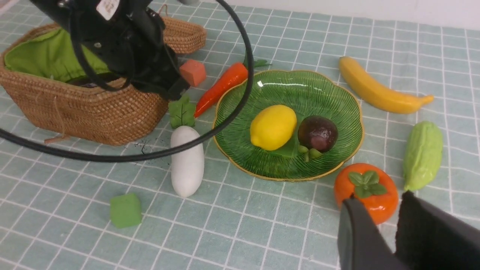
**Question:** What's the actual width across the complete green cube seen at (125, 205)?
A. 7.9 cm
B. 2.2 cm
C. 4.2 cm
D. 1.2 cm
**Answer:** C

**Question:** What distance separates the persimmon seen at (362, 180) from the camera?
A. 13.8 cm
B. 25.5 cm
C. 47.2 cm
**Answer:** C

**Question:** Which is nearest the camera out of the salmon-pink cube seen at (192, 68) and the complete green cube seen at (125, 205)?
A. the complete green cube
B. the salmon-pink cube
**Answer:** A

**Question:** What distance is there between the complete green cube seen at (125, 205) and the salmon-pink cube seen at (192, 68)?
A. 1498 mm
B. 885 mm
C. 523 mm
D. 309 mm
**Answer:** D

